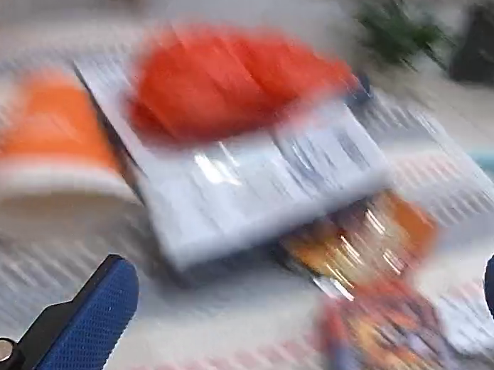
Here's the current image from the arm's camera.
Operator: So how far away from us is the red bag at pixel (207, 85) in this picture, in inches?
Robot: 9.6
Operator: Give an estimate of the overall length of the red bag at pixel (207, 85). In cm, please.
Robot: 13.5
